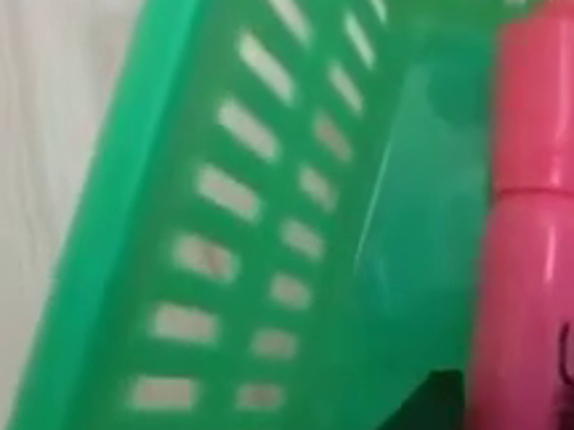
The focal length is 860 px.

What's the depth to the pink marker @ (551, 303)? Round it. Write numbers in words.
Nine centimetres
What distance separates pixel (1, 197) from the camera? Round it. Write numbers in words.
Fourteen centimetres
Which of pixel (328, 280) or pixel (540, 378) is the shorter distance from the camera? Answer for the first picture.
Pixel (540, 378)
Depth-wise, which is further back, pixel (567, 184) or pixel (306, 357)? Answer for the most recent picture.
Pixel (306, 357)
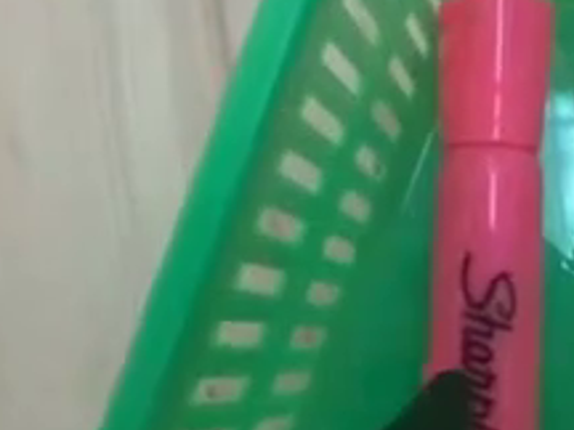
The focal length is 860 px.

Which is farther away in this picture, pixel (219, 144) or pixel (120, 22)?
Pixel (120, 22)
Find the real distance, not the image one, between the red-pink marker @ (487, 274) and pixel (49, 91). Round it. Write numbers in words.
Nine centimetres
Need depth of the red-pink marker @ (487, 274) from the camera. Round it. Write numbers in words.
Ten centimetres
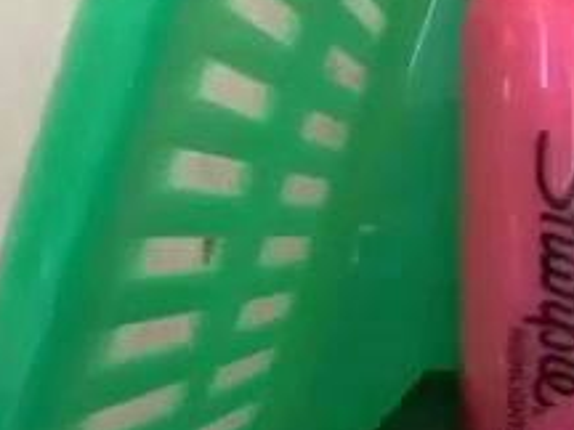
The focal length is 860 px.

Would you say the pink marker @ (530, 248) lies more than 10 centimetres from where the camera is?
No
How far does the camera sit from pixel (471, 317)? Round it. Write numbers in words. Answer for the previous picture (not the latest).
Ten centimetres
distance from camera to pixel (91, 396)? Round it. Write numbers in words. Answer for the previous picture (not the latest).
Fifteen centimetres
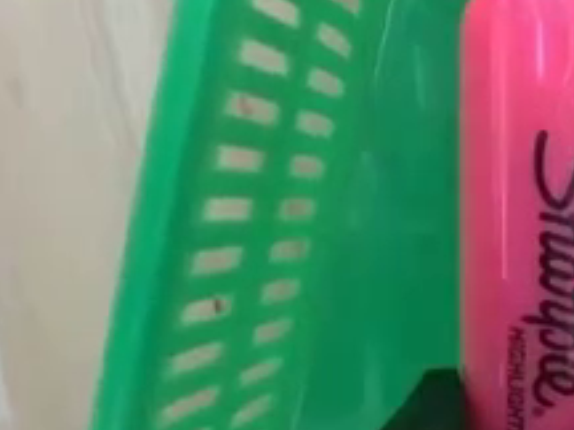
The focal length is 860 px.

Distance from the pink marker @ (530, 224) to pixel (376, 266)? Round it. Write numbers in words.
Seven centimetres
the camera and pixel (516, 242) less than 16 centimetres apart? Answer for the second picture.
Yes
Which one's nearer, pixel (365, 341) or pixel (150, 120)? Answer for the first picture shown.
Pixel (150, 120)
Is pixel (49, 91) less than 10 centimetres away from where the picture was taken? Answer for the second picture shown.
No
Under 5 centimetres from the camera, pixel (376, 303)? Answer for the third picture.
No
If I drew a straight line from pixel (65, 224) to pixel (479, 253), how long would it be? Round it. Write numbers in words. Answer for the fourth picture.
Ten centimetres
